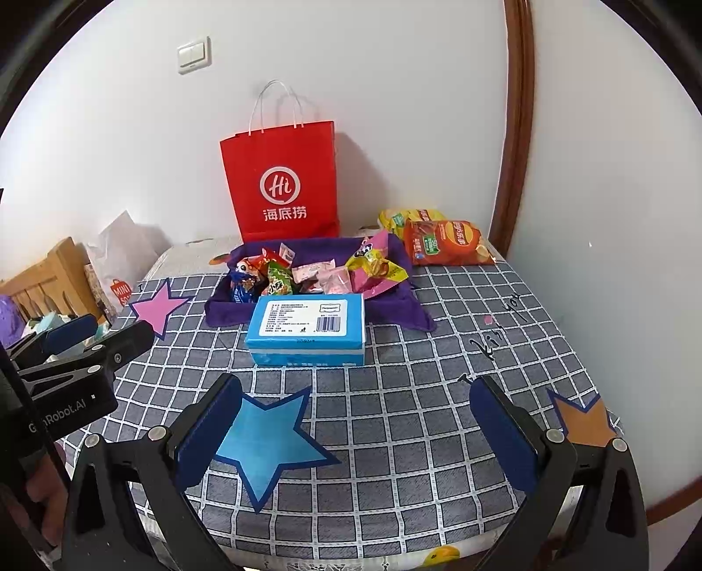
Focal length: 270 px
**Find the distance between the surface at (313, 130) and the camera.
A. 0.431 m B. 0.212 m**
A

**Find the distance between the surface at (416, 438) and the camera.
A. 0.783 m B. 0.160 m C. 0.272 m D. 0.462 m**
C

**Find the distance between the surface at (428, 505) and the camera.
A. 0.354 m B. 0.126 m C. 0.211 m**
C

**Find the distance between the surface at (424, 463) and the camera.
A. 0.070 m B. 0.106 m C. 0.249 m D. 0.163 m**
C

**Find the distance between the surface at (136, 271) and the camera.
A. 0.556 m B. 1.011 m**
A

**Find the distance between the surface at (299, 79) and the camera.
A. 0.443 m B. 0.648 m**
A

